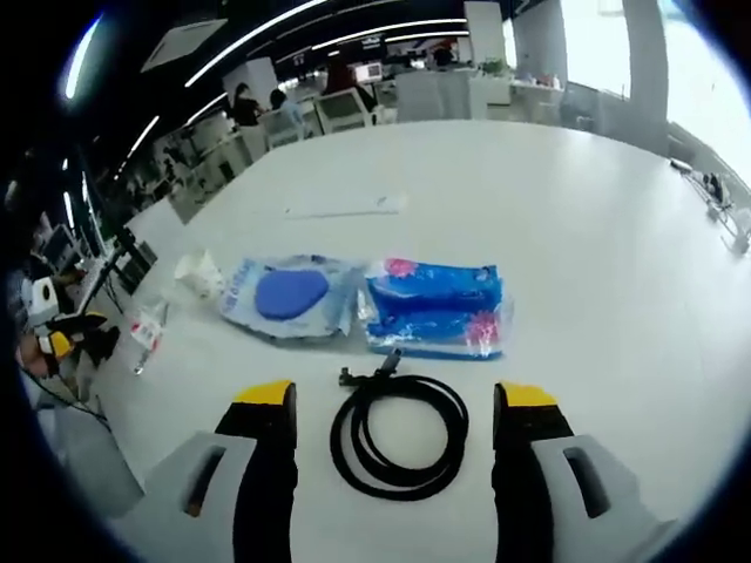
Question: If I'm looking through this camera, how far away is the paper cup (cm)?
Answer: 25.9 centimeters

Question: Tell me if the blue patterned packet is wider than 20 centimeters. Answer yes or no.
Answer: No

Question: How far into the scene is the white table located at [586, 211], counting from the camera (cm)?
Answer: 30.5 centimeters

